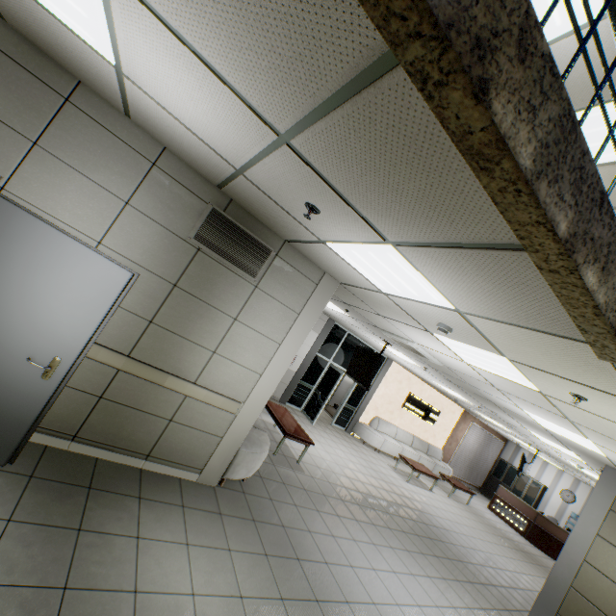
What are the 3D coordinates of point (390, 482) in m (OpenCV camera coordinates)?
(2.41, 5.11, 9.02)

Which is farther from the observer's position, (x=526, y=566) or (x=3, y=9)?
(x=526, y=566)

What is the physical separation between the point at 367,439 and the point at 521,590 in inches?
213

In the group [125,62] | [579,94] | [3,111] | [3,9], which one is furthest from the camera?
[579,94]

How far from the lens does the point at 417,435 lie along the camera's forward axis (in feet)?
45.3

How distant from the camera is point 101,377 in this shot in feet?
11.0

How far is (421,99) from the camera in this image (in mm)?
1025

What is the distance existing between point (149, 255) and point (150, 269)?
0.15 metres

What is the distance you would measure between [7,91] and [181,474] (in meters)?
4.31

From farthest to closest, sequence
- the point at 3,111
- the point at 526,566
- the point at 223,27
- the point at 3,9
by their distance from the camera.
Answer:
1. the point at 526,566
2. the point at 3,111
3. the point at 3,9
4. the point at 223,27

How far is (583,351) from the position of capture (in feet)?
6.70

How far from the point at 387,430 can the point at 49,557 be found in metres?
11.8

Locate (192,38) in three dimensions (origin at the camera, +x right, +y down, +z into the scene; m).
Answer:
(-0.52, -1.22, 1.39)

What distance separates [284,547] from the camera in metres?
3.88

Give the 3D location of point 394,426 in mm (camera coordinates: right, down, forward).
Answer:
(3566, 4921, 12750)

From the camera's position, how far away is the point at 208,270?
11.9ft

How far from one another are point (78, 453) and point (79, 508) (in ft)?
2.49

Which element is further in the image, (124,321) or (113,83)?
(124,321)

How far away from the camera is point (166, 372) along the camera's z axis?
359 cm

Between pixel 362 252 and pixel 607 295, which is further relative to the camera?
pixel 362 252

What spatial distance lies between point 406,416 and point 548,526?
6675mm

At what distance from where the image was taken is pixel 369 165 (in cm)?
151

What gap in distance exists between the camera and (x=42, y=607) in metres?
2.02
